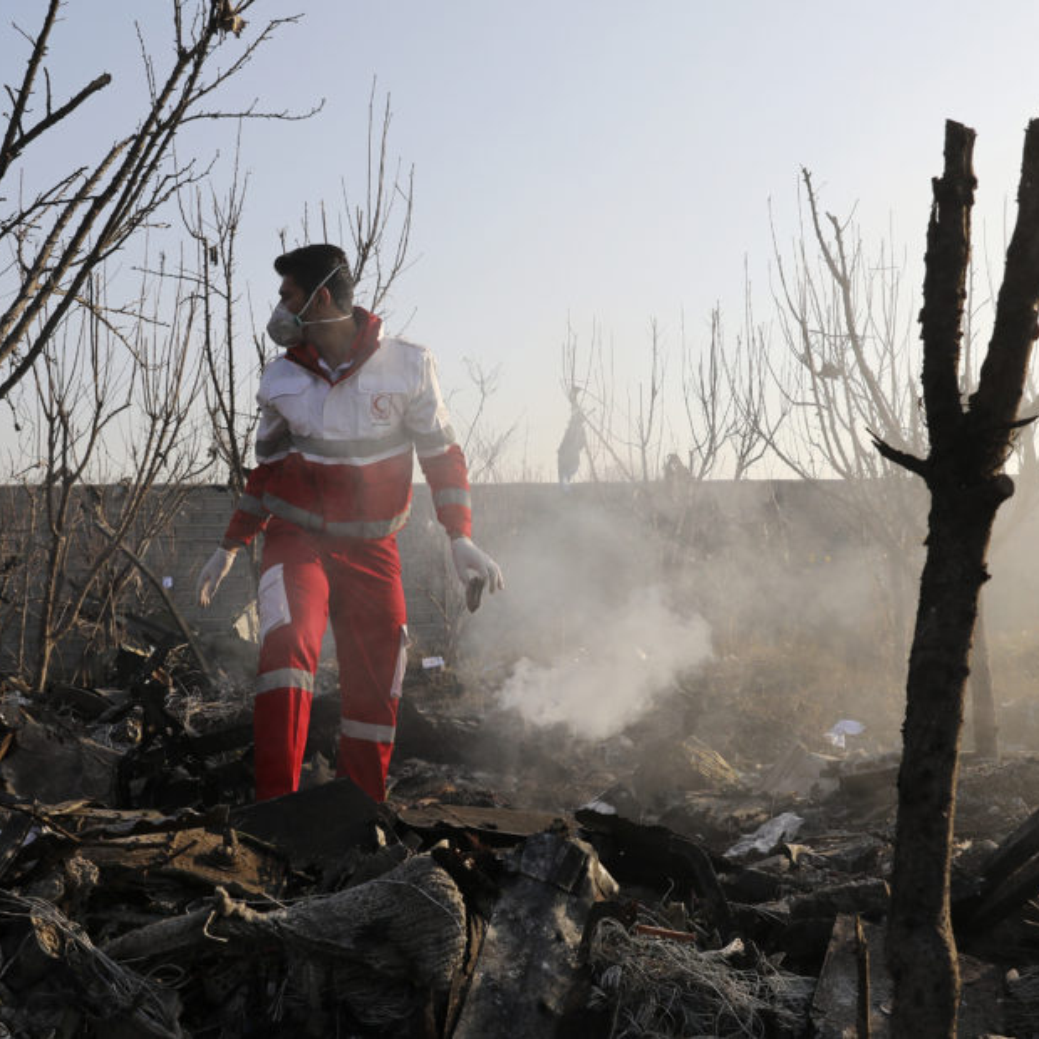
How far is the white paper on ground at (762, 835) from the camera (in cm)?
430.3
